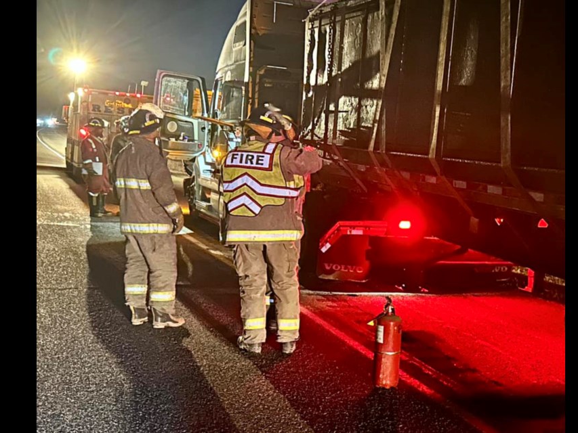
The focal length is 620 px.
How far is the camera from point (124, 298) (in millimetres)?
5816

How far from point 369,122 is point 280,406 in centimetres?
306

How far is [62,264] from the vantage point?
22.9 ft

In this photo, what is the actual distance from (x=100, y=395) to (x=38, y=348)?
994 mm

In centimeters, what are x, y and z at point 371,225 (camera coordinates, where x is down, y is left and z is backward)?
(9, -80, -594)

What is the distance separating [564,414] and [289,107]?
6.62 metres

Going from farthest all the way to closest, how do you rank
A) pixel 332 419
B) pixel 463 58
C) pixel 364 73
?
pixel 364 73, pixel 463 58, pixel 332 419

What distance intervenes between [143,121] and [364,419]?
285 centimetres

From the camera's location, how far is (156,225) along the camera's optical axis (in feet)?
16.0

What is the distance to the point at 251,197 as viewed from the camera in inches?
176

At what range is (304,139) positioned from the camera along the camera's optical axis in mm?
7310

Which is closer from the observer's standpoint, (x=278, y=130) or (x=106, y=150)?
(x=278, y=130)

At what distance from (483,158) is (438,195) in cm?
83

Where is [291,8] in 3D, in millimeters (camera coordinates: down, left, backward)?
(-3205, -42, -9493)

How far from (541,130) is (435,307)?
2603mm

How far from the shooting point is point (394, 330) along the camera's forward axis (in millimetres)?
3879

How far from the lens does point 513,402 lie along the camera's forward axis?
3864mm

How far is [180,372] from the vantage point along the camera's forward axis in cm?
412

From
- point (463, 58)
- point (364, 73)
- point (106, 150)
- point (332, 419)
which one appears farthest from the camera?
point (106, 150)

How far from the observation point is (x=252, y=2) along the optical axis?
30.2ft

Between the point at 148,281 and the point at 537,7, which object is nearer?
the point at 537,7

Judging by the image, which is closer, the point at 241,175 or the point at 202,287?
the point at 241,175

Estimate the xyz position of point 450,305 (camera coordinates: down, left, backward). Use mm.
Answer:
(883, -1597, -6084)
